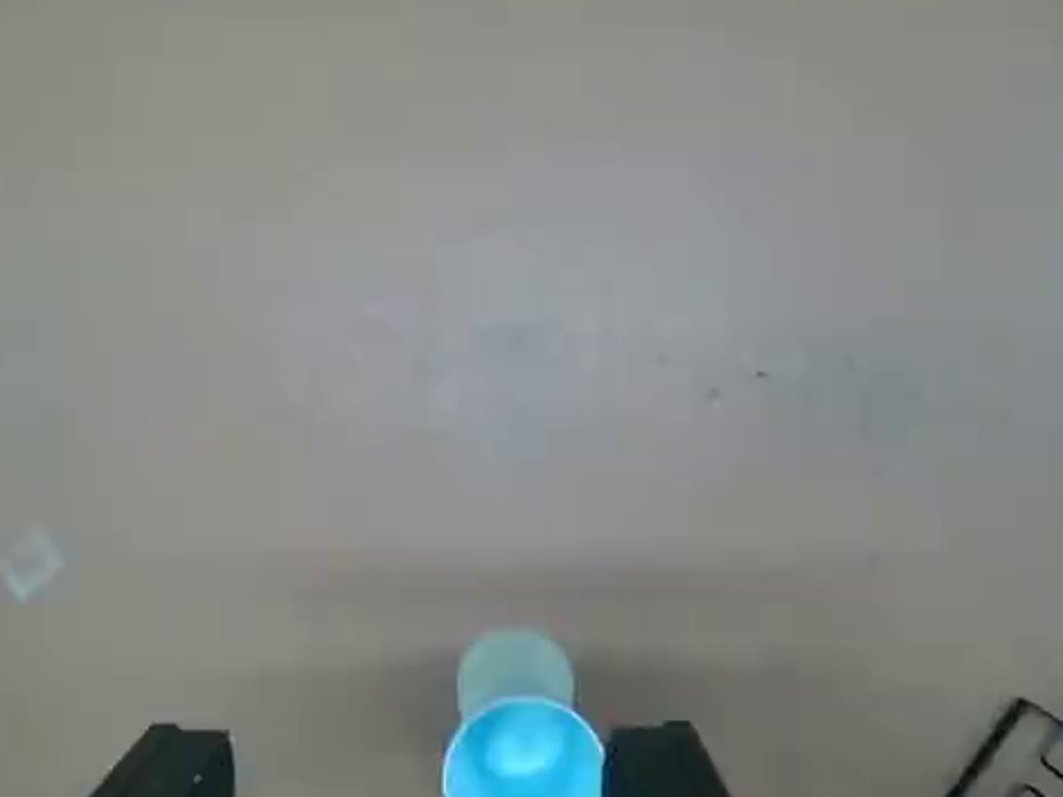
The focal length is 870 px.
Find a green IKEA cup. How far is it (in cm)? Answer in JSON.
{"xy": [516, 665], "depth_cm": 50.1}
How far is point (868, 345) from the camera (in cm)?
53.9
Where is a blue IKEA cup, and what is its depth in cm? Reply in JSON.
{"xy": [523, 775], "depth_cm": 49.0}
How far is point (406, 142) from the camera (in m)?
0.545
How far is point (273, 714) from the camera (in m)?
0.568
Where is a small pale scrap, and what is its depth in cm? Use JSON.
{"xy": [30, 563], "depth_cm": 57.0}
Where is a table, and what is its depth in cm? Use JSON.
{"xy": [474, 257], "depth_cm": 54.7}
